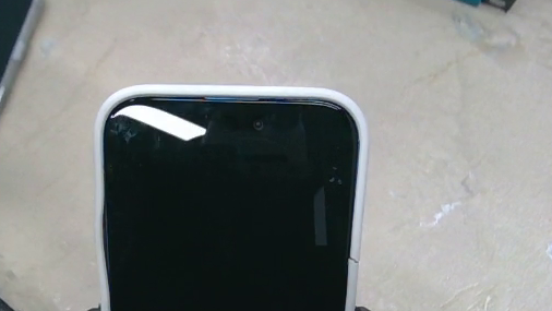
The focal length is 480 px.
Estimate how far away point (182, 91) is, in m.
0.123
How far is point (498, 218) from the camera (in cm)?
30.8
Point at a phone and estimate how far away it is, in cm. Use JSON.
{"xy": [232, 162], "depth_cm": 12.4}
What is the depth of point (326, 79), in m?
0.345
